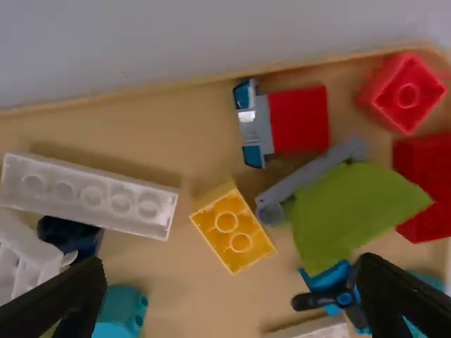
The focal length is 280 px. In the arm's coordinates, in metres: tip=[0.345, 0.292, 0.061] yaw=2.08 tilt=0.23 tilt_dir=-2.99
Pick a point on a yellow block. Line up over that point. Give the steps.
Yellow block: at (234, 233)
Going straight down, the gripper lands at: (223, 203)
Error right in the image ~ 0.006 m
Error up in the image ~ -0.020 m
Image right, in the arm's axes = (cos(yaw), sin(yaw)) = (cos(2.08), sin(2.08)) = (-0.487, 0.873)
Image up, in the arm's axes = (-sin(yaw), cos(yaw)) = (-0.873, -0.487)
Move = error right * image right + error up * image up = 0.006 * (-0.487, 0.873) + (-0.020) * (-0.873, -0.487) = (0.015, 0.015) m
New position = tip + move = (0.345, 0.292) + (0.015, 0.015) = (0.360, 0.307) m
Length of the move = sqrt(0.015**2 + 0.015**2) = 0.021 m
Lined up already (within 0.02 m)? 0.021 >= 0.02, so no
